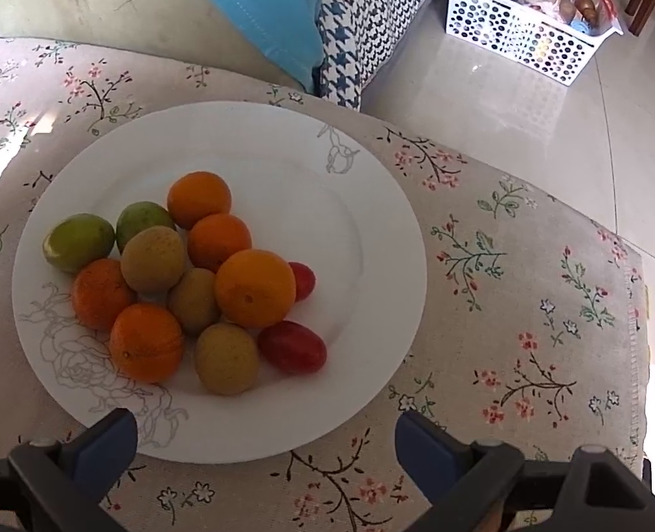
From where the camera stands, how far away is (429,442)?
0.107 metres

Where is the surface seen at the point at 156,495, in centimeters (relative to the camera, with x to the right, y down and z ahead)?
(-6.9, 9.5, 17.5)

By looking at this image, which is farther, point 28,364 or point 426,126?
point 426,126

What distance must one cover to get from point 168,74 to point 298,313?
0.196m

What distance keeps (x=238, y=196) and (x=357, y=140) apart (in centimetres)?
8.4

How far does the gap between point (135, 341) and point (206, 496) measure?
0.234 ft

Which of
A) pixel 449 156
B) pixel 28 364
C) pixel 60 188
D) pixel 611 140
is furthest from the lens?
pixel 611 140

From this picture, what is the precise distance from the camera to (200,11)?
0.909 ft

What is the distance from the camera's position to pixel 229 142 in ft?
0.873

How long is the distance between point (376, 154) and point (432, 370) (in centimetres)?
13.4

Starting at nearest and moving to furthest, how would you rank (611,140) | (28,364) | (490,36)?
(28,364), (611,140), (490,36)

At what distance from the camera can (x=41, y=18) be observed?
30.6cm

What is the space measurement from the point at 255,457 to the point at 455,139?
801 mm

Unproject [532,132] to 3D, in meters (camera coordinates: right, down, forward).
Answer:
(0.431, -0.280, 0.915)

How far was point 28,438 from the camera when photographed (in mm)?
176

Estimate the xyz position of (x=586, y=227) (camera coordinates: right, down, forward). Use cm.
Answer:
(17.5, -2.9, 29.1)

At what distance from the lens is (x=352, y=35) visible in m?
0.376

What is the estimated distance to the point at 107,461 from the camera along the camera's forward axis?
96mm

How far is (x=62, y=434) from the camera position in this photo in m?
0.181

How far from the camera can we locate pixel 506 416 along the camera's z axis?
8.53 inches

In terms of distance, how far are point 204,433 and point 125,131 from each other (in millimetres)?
179

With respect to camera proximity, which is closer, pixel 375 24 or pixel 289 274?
pixel 289 274

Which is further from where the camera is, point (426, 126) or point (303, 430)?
point (426, 126)
